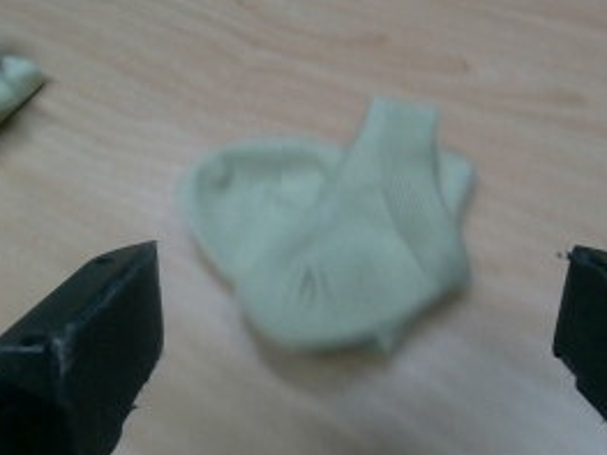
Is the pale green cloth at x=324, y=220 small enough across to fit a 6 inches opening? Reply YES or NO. YES
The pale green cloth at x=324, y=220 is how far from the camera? about 0.185 meters
